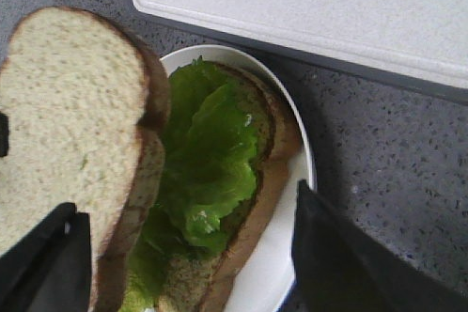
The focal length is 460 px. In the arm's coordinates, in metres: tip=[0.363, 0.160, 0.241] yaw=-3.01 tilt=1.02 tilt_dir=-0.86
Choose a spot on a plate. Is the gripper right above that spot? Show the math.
Plate: pixel (264, 282)
Where the gripper would land: (387, 270)
Gap right in the picture ≈ -0.060 m
Gap up in the picture ≈ -0.002 m
Picture right, in the arm's axes = (cos(yaw), sin(yaw)) = (cos(-3.01), sin(-3.01)) = (-0.991, -0.131)
Picture up, in the arm's axes = (-sin(yaw), cos(yaw)) = (0.131, -0.991)
Move = gap right × picture right + gap up × picture up = -0.060 × (-0.991, -0.131) + (-0.002) × (0.131, -0.991) = (0.059, 0.010) m
New position = tip + move = (0.363, 0.160) + (0.059, 0.010) = (0.422, 0.170) m
Distance to move = √(0.059² + 0.010²) = 0.060 m
Lined up (within 0.02 m)? 0.060 ≥ 0.02, so no
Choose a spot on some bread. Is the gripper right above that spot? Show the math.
Bread: pixel (81, 89)
Where the gripper would land: (387, 270)
Gap right in the picture ≈ -0.072 m
Gap up in the picture ≈ 0.071 m
Picture right, in the arm's axes = (cos(yaw), sin(yaw)) = (cos(-3.01), sin(-3.01)) = (-0.991, -0.131)
Picture up, in the arm's axes = (-sin(yaw), cos(yaw)) = (0.131, -0.991)
Move = gap right × picture right + gap up × picture up = -0.072 × (-0.991, -0.131) + 0.071 × (0.131, -0.991) = (0.081, -0.061) m
New position = tip + move = (0.363, 0.160) + (0.081, -0.061) = (0.444, 0.099) m
Distance to move = √(0.081² + (-0.061)²) = 0.101 m
Lined up (within 0.02 m)? 0.101 ≥ 0.02, so no
